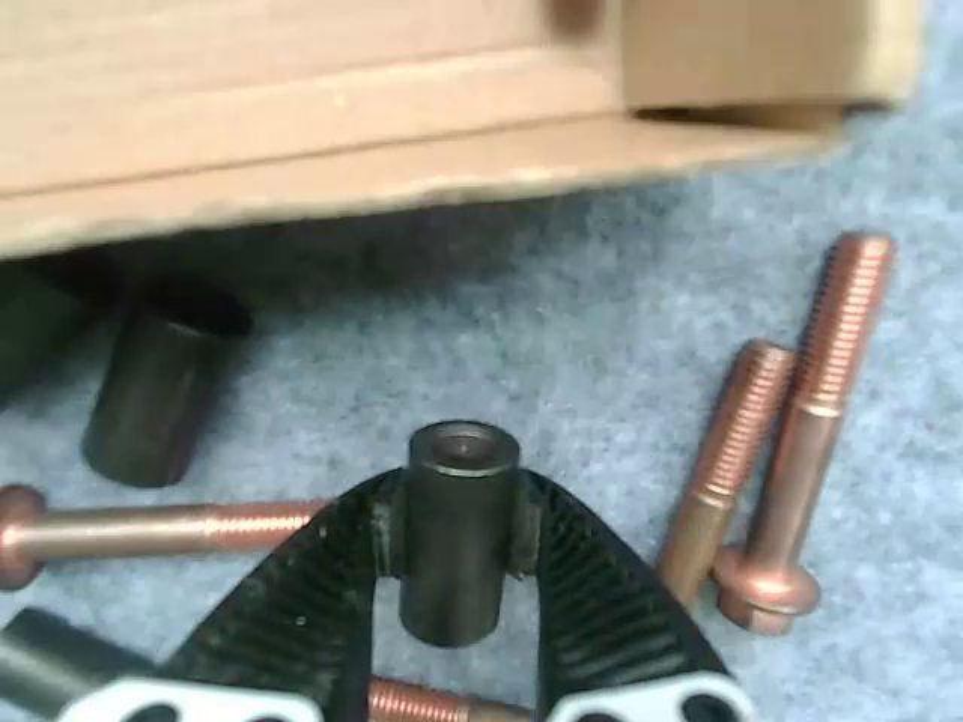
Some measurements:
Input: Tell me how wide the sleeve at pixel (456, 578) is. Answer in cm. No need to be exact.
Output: 2 cm.
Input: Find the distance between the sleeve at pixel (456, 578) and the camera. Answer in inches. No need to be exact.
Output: 4 in.
